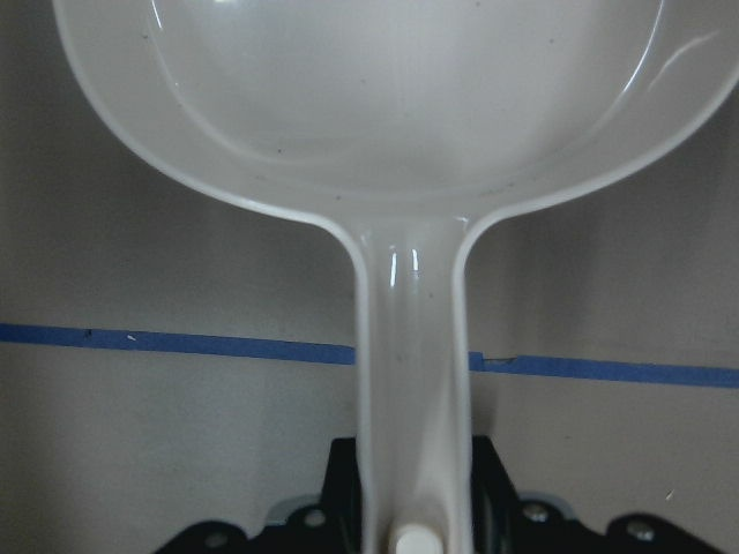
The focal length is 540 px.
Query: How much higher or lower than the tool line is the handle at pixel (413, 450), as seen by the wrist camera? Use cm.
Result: 0.7 cm up
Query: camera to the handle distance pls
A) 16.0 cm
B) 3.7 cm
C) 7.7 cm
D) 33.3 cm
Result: A)
